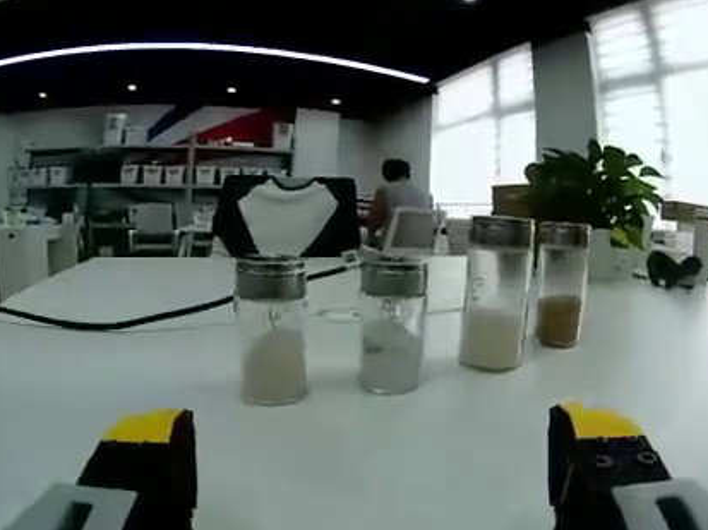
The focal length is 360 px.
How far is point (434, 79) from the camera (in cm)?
414.3
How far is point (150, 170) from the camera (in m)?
4.08
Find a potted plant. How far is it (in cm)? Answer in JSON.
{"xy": [600, 189], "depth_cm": 76.3}
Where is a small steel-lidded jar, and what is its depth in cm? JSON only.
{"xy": [391, 282], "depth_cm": 22.3}
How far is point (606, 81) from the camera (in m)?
2.12
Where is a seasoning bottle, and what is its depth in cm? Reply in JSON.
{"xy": [270, 283], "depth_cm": 19.4}
